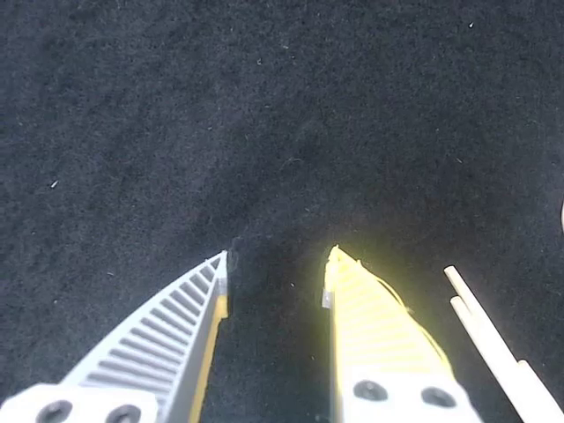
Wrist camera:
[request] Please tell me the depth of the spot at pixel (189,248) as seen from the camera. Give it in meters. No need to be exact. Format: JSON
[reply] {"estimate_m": 0.15}
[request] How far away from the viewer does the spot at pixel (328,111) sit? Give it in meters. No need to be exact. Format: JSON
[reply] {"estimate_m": 0.17}
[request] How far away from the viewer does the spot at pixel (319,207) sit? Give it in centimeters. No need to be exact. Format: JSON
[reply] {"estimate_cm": 16}
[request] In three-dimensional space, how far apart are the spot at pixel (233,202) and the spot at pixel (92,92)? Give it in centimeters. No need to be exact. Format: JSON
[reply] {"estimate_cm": 7}
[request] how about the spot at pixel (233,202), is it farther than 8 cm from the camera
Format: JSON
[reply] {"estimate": true}
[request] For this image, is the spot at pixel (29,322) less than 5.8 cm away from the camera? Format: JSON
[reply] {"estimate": false}
